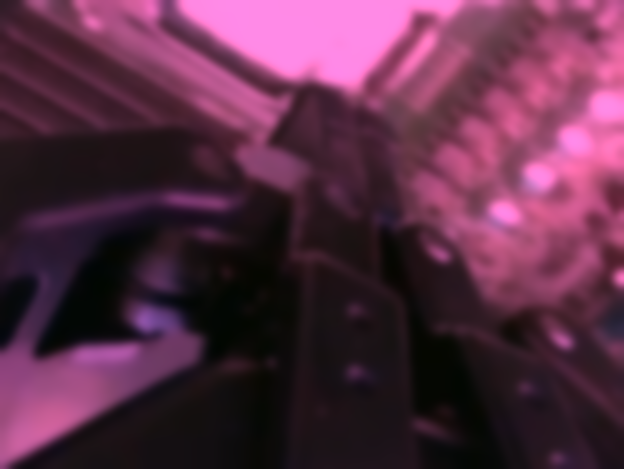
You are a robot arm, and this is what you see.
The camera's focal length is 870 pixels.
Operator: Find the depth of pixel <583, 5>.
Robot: roughly 0.225 m
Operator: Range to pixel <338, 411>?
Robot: roughly 0.078 m
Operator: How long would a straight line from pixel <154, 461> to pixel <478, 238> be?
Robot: roughly 0.204 m
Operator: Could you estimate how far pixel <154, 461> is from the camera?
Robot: roughly 0.072 m
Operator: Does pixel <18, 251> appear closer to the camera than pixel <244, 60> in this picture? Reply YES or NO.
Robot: YES
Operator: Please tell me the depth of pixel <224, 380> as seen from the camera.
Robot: roughly 0.084 m
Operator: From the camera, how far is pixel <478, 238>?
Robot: roughly 0.265 m
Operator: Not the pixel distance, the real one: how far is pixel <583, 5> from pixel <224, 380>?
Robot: roughly 0.177 m
